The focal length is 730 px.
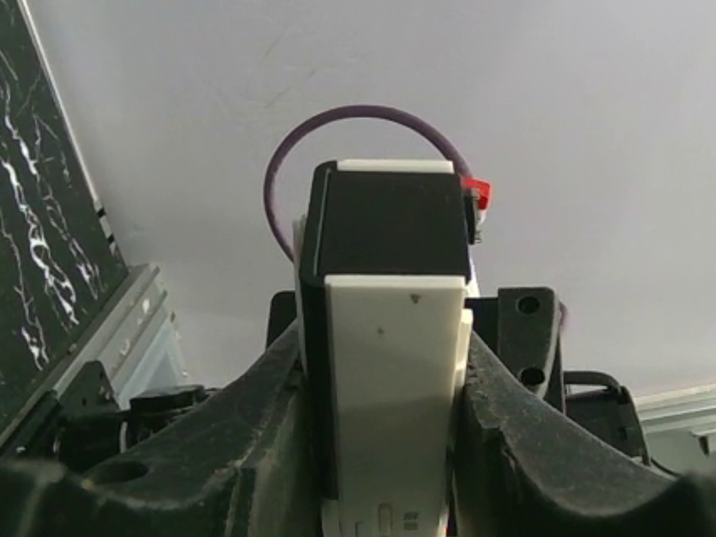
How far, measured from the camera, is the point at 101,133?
75.3cm

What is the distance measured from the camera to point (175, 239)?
0.80 m

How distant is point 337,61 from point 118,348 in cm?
34.7

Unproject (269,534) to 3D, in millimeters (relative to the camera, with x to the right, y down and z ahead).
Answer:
(-9, 27, 75)

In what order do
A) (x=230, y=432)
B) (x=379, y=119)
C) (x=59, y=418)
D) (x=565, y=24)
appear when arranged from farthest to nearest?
(x=379, y=119), (x=565, y=24), (x=59, y=418), (x=230, y=432)

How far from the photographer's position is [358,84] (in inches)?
28.18

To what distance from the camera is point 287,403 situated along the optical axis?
0.319 ft

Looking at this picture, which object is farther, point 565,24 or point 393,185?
point 565,24

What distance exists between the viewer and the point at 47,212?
0.62 m

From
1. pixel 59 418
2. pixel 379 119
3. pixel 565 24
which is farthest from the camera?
pixel 379 119

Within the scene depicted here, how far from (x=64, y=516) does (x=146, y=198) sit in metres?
0.78

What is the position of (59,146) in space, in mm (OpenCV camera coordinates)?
(-266, -109, 658)

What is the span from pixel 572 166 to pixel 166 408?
46.8 centimetres

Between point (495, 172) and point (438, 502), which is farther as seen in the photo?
point (495, 172)

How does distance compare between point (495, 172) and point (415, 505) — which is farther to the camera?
point (495, 172)

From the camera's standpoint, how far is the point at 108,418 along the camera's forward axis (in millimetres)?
551

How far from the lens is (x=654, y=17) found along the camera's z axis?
0.67 m

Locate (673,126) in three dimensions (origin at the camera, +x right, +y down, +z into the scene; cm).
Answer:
(32.2, -14.4, 71.6)

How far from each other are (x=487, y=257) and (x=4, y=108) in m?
0.49

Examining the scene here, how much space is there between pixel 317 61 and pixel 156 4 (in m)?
0.16

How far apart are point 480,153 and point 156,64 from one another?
336 mm

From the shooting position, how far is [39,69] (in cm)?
64.5

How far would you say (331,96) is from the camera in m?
0.72
